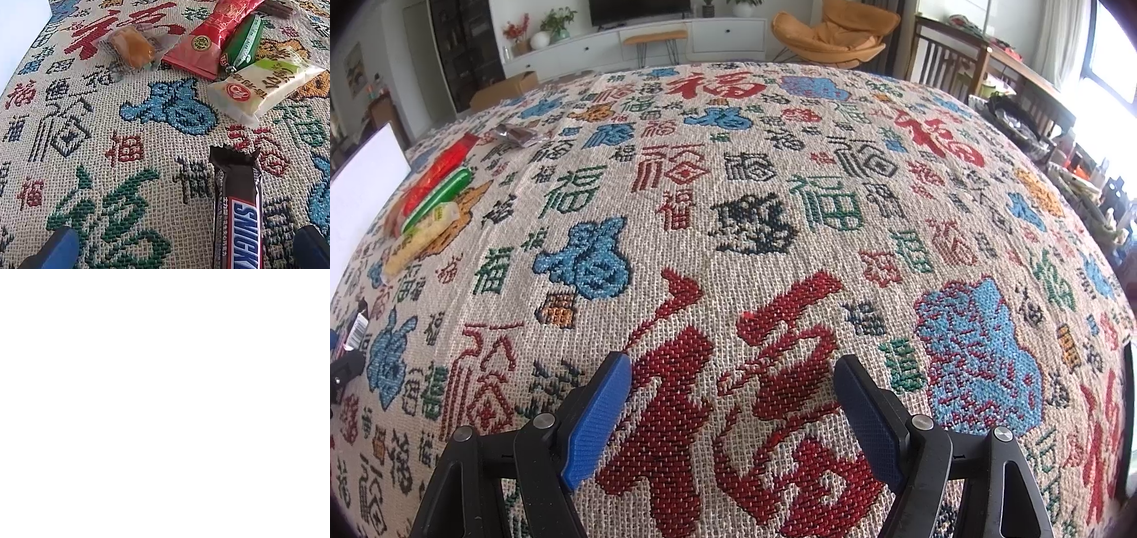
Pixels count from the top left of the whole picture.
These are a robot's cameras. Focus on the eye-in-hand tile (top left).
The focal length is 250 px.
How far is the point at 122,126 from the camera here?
0.517 feet

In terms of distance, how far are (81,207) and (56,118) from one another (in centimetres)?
7.5

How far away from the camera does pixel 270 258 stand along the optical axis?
0.098 metres

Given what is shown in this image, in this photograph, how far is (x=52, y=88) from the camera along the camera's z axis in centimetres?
18.9

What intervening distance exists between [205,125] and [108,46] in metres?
0.130

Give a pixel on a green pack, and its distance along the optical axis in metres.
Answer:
(244, 40), 0.177 metres

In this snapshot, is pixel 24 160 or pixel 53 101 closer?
pixel 24 160

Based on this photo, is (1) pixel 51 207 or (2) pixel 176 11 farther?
(2) pixel 176 11

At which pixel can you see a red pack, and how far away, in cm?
(220, 33), 18.3 cm

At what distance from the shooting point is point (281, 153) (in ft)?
0.442

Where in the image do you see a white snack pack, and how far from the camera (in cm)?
[263, 83], 15.0 cm

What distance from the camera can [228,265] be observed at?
8.2 centimetres

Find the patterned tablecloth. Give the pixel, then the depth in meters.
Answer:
(140, 136), 0.151 meters

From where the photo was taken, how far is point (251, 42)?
7.02 inches

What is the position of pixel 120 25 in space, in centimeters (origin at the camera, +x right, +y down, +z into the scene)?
(-4.9, -11.8, 25.3)

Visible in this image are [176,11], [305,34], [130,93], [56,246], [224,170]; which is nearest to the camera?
[56,246]

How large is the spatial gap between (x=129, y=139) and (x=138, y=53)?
0.076 metres

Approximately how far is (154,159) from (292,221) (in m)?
0.080

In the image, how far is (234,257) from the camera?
0.276 ft

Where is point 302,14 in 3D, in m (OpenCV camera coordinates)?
(0.172, -0.158, 0.265)

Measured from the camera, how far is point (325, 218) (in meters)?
0.106

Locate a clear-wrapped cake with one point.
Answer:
[133,47]
